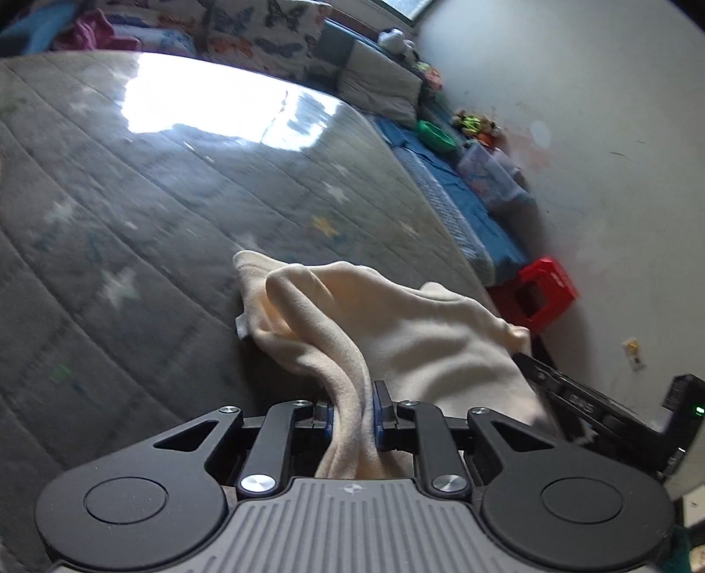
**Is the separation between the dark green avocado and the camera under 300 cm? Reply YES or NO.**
not visible

**Now determine: the cream fleece garment at (419, 339) or the surface at (317, 247), which is farther from the camera?**
the surface at (317, 247)

